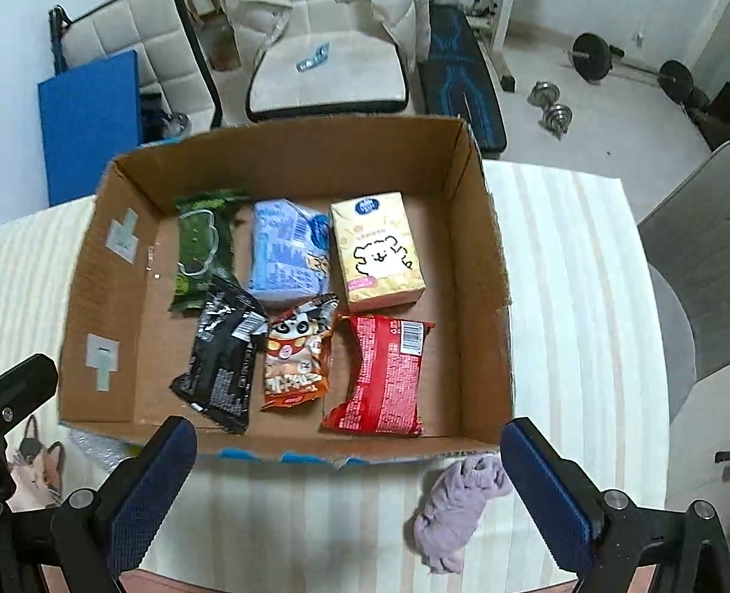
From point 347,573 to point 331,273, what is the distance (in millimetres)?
278

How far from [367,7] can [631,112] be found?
1.55 meters

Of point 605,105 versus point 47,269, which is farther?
point 605,105

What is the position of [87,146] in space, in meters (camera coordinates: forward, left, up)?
(0.652, 0.672, 0.381)

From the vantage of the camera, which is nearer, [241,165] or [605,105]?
[241,165]

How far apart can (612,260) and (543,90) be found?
4.496 feet

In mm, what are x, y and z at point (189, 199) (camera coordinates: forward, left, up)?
(326, 172, 98)

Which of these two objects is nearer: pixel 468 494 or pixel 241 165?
pixel 468 494

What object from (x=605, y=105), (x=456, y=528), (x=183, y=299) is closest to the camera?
(x=456, y=528)

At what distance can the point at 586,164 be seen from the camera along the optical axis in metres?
1.27

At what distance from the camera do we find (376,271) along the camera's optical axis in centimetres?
28.5

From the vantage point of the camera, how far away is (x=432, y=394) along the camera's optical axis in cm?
30.5

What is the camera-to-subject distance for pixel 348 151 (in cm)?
30.6

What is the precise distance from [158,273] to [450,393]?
0.32m

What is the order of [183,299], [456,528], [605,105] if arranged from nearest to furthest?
[456,528] < [183,299] < [605,105]

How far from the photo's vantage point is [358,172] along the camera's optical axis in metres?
0.33

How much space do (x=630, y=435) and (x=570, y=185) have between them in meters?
0.30

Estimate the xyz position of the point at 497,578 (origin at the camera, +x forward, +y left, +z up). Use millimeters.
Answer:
(255, -130, -264)

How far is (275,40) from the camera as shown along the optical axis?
92.3 centimetres

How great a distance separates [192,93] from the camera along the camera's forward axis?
2.615 ft

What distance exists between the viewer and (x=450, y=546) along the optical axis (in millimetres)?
246

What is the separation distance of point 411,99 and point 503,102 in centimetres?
43.3

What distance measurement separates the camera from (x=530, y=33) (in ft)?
5.07
